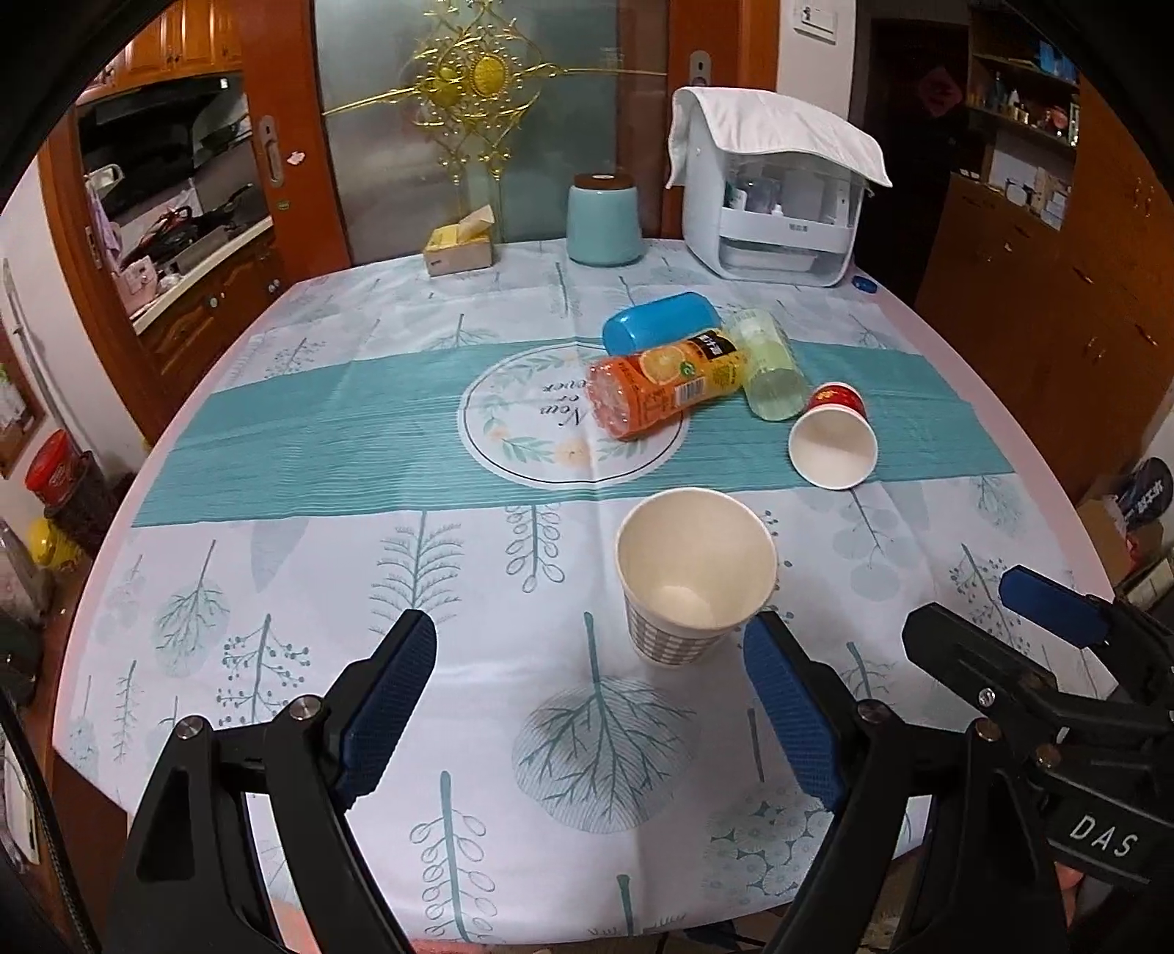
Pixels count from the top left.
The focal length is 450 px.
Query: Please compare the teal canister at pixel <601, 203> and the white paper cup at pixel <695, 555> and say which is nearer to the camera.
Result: white paper cup
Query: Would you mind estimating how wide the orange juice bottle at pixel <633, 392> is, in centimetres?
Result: 5
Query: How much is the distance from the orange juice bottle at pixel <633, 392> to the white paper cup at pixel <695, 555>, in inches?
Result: 5
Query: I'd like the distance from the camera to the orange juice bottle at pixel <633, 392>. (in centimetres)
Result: 32
